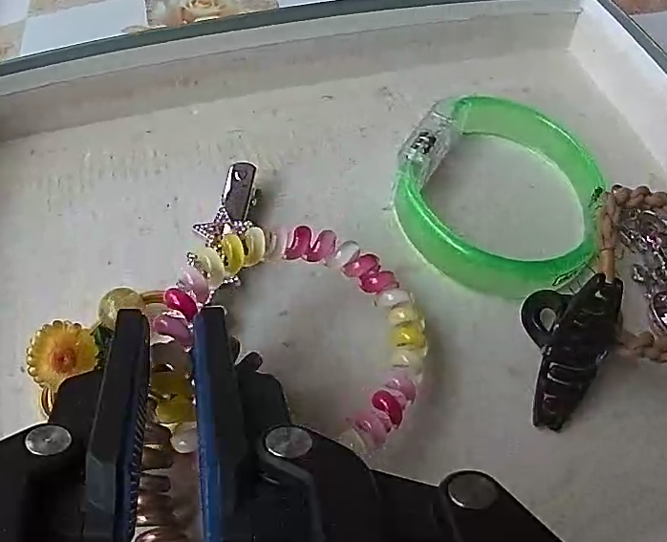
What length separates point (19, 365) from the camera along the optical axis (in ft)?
0.490

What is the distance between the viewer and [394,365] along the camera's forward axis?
149 millimetres

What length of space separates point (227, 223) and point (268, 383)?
0.247ft

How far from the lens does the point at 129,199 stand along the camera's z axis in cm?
18.5

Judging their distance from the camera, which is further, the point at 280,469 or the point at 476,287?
the point at 476,287

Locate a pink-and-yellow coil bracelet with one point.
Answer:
(344, 334)

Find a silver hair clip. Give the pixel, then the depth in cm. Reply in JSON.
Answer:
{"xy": [236, 195], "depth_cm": 17.5}

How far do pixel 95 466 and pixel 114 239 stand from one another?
0.115 meters

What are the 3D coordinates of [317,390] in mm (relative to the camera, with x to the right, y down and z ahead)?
(-3, 31, 154)

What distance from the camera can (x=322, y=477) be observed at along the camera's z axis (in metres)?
0.079

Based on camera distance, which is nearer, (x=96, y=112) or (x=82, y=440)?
(x=82, y=440)

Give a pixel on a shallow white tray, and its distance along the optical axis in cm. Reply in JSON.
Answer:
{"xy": [263, 56], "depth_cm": 20.7}

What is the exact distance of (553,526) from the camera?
0.138m

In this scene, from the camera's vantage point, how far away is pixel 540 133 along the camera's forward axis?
0.201m

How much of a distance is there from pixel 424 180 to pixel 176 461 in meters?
0.110

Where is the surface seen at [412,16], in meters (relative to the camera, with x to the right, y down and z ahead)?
(0.035, -0.096, 0.215)

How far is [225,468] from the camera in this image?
0.080m

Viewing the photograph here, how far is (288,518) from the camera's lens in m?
0.077

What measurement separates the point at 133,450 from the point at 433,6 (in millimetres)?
198

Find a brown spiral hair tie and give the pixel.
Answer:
(172, 534)

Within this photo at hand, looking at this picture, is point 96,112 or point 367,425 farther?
point 96,112
